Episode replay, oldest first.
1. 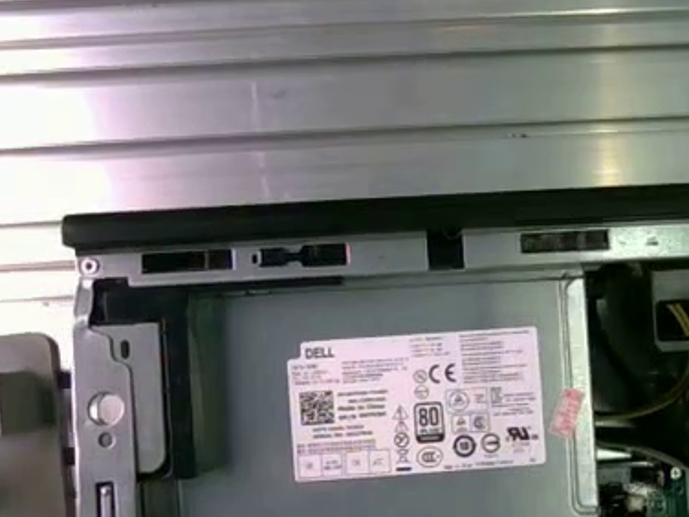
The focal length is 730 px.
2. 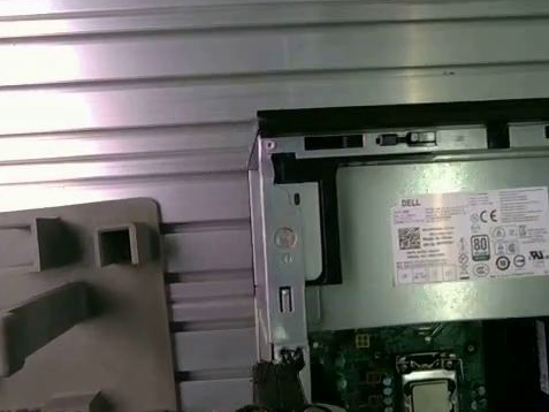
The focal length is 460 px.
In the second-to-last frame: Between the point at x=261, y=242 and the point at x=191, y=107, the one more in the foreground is the point at x=261, y=242.
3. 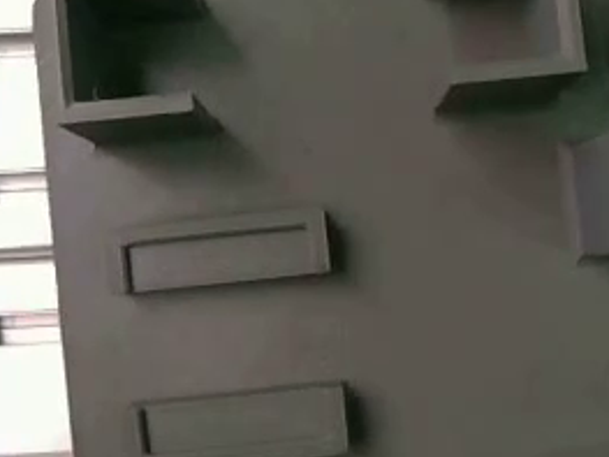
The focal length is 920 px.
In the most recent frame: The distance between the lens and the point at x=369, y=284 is 251 millimetres.
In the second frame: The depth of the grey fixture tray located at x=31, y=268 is 312 millimetres.
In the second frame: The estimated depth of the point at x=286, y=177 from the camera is 202 millimetres.
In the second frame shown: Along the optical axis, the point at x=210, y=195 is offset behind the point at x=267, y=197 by 166 millimetres.
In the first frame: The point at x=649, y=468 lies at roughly 352 millimetres from the camera.
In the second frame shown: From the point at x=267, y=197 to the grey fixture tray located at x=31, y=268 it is 208 millimetres.
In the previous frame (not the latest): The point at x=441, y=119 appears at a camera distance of 209 millimetres.
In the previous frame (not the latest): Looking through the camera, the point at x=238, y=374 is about 365 millimetres away.
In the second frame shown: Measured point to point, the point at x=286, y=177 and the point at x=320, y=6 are 235 millimetres apart.
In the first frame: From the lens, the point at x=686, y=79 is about 392 millimetres away.
